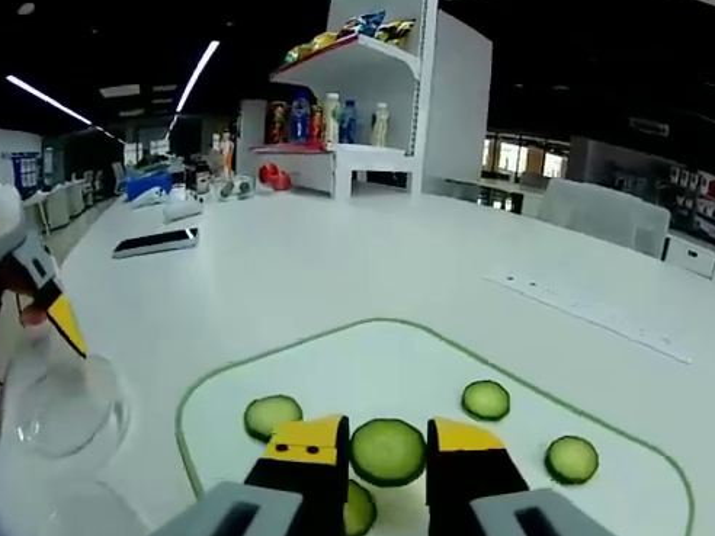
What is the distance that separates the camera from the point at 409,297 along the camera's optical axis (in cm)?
30.7

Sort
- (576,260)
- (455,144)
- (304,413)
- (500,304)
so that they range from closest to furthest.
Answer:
(304,413) → (500,304) → (576,260) → (455,144)

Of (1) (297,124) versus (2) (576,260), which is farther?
(1) (297,124)

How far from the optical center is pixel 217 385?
172mm

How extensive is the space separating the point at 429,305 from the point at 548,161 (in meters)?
5.423

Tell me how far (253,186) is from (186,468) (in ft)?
2.923

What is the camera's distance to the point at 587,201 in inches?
31.71

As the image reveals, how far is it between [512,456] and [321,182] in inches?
35.28

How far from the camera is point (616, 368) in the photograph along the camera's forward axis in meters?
0.181

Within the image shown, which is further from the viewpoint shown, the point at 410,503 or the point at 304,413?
the point at 304,413

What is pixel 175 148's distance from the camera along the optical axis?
15.553 feet

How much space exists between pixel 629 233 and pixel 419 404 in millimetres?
1006

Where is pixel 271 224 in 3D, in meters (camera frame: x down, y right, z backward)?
(-0.084, -0.167, -0.574)

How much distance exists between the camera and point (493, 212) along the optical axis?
85.0 cm

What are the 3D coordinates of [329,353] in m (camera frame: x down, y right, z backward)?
(0.061, -0.021, -0.213)

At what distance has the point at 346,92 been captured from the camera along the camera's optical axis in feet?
3.835

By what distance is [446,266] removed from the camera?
39.7 cm

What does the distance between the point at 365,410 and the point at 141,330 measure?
211 millimetres

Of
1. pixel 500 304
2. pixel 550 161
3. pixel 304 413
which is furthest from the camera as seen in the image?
pixel 550 161

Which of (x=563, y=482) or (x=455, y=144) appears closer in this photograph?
(x=563, y=482)

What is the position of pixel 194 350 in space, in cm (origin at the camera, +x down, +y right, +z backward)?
(6.3, -12.8, -20.8)

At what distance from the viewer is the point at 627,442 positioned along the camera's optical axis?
0.111m

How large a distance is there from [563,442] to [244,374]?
19.9 cm
